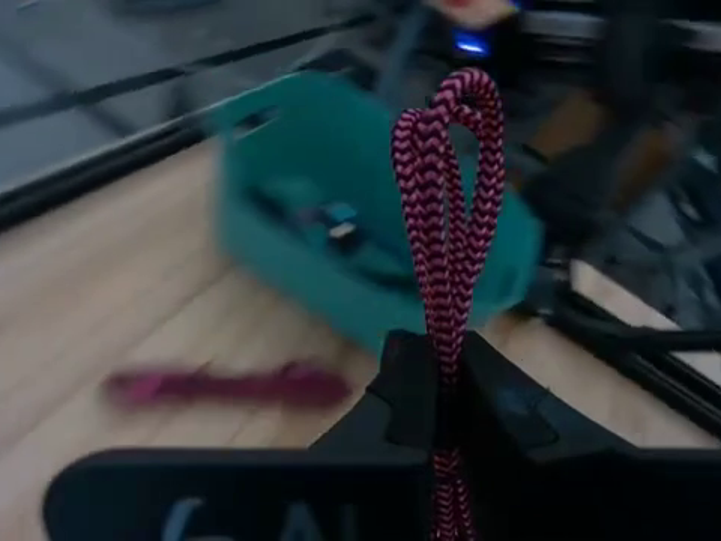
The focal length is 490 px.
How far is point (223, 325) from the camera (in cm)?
37.8
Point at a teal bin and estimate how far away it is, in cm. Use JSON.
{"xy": [322, 142], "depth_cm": 50.4}
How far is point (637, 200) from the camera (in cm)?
198.4
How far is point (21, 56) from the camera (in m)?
1.72
